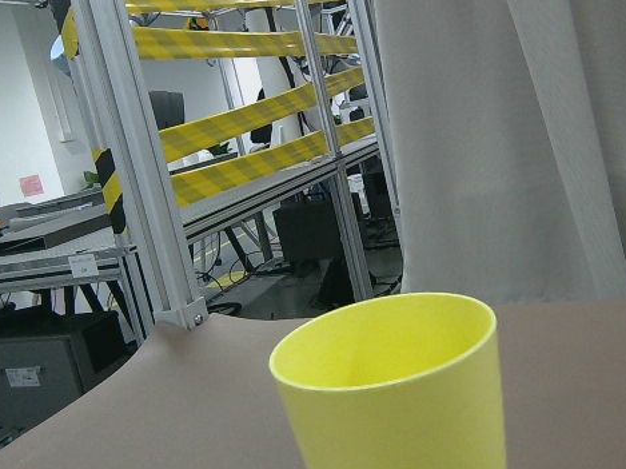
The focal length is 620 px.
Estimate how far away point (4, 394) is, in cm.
195.6
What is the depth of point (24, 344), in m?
1.88
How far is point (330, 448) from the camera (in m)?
0.19
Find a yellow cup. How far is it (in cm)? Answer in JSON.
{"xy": [373, 392], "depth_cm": 18.0}
